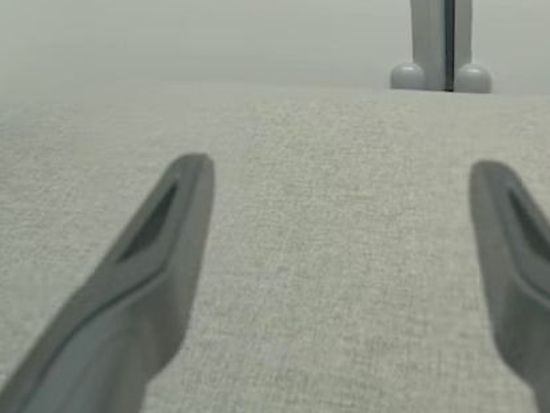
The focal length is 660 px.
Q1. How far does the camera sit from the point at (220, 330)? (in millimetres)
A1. 266

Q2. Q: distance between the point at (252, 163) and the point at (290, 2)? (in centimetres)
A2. 39.3

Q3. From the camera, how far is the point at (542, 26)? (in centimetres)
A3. 61.7

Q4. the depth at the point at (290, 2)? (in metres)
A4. 0.697

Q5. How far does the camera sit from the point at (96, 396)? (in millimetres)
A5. 71

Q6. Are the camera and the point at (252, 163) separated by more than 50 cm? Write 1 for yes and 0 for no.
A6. 0

